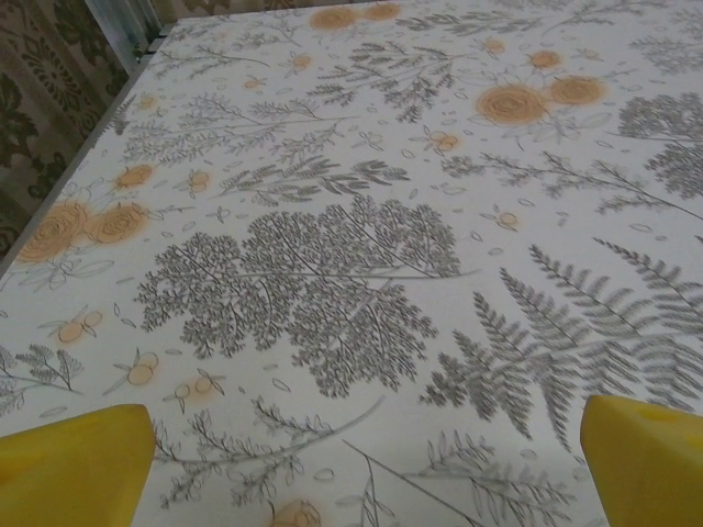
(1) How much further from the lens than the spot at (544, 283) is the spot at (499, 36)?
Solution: 122 millimeters.
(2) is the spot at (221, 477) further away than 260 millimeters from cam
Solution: No.
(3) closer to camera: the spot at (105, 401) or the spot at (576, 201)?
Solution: The spot at (105, 401).
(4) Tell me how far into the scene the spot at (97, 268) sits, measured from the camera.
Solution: 224 millimeters.
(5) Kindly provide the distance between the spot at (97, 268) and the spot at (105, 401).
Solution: 78 millimeters.
